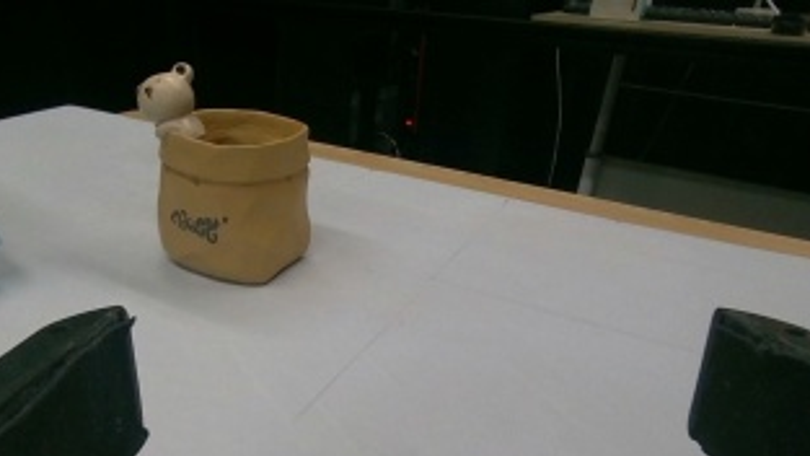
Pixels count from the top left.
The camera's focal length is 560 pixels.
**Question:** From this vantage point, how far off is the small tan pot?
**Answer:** 278 mm from the camera.

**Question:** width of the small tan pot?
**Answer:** Something like 78 mm.

